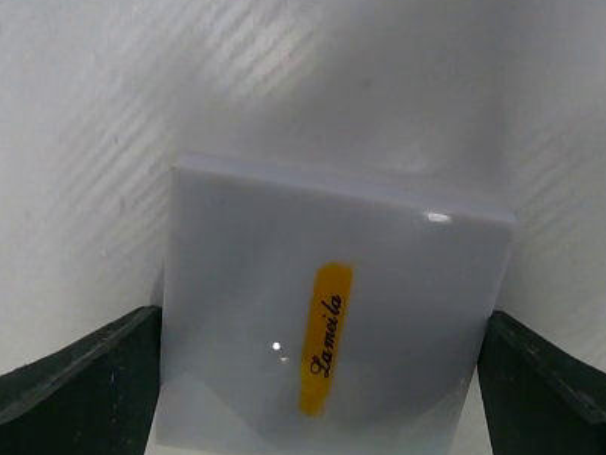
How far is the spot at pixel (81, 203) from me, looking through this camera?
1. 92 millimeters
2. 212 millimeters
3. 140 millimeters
3
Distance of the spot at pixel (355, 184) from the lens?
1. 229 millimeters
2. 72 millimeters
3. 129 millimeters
3
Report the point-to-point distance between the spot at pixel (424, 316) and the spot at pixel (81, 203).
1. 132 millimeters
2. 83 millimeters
2
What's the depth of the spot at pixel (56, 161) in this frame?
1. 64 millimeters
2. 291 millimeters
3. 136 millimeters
3
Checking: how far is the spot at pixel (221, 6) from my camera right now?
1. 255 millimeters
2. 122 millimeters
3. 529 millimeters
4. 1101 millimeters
2
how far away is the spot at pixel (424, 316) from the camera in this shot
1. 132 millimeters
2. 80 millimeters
1
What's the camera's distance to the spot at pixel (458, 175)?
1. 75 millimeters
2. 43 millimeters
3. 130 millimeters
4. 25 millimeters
3
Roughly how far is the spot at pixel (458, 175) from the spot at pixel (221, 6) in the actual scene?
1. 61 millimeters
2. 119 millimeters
1
